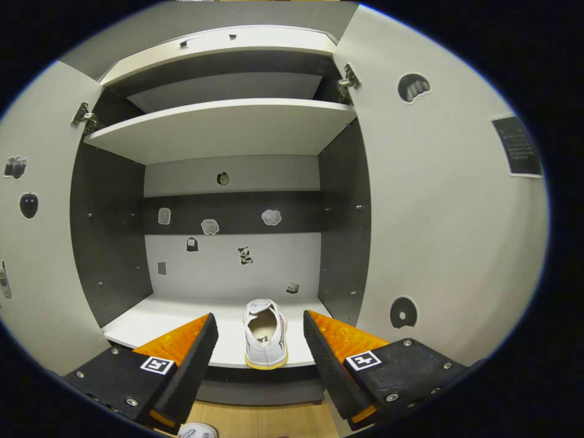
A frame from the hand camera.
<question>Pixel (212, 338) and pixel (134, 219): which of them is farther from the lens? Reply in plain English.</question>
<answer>It's pixel (134, 219).</answer>
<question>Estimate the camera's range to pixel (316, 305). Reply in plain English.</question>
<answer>Roughly 0.486 m from the viewpoint.</answer>
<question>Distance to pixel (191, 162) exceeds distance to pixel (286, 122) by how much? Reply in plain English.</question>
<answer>Something like 0.171 m.</answer>
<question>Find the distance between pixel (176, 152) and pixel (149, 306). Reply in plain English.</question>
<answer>It's about 0.464 m.</answer>
